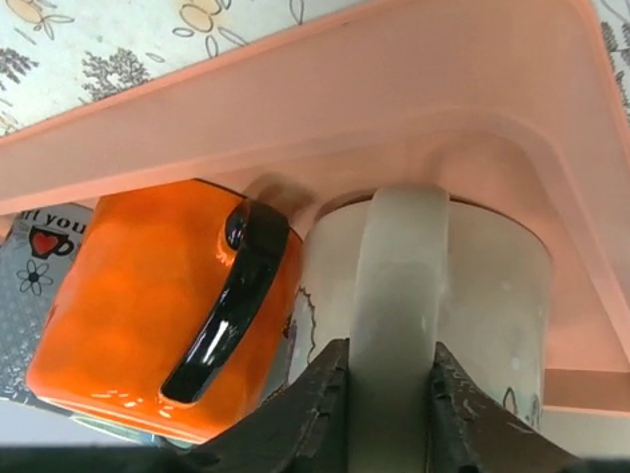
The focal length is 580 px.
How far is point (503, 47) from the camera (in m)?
0.118
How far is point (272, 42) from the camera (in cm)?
16.1
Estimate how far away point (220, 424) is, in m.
0.213
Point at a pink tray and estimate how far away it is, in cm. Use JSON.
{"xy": [439, 86], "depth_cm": 11.9}
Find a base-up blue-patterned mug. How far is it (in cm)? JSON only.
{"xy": [35, 255], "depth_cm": 25.1}
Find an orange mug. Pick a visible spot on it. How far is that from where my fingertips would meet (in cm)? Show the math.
Where the fingertips would meet: pixel (389, 348), depth ≈ 14.9 cm
Orange mug: pixel (172, 303), depth ≈ 20.2 cm
Ahead = object depth - fingertip depth = 20.2 - 14.9 = 5.3 cm
Right of the fingertips ≈ -7.7 cm
Down from the fingertips ≈ -0.9 cm
Straight-line distance = √(ahead² + right² + down²) = √(5.3² + (-7.7)² + (-0.9)²) = 9.4 cm
